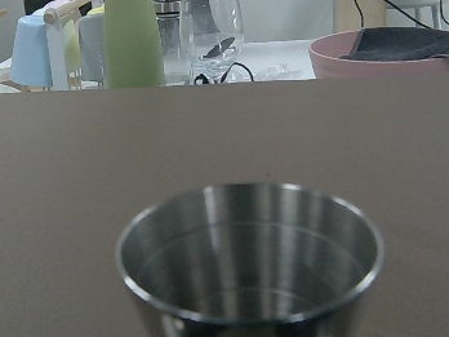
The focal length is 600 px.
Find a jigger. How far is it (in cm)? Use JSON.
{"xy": [247, 276], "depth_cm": 13.1}
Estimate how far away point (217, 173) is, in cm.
41.8
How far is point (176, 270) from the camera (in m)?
0.128
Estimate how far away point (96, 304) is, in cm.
28.7
